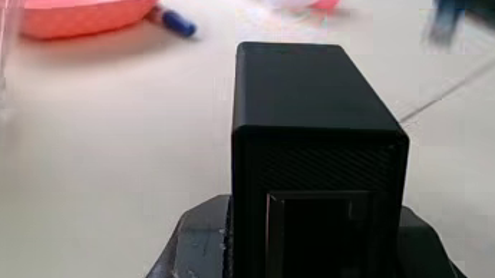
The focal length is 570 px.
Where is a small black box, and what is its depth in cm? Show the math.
Pixel: (319, 148)
Opposite edges: (231, 266), (392, 270)
Size in pixels = sqrt((392 - 231)^2 + (270 - 266)^2) = 161 px
Physical size: about 2.0 cm
Distance = focal length * physical size / size in pixels = 570 * 2.0 / 161 = 7.1 cm
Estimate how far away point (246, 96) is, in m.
0.077
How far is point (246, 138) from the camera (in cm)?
6.8
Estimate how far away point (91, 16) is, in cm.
46.5
